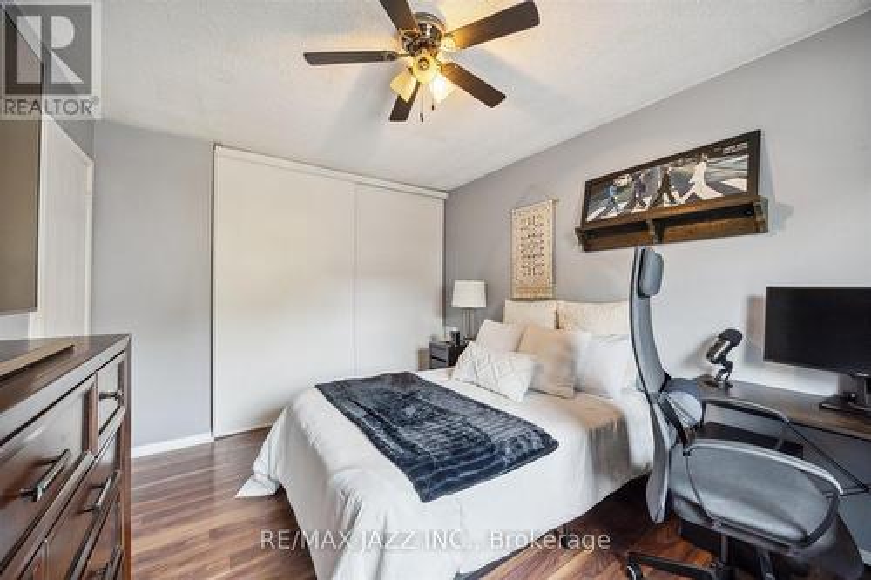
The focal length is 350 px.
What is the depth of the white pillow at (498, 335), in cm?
282.4
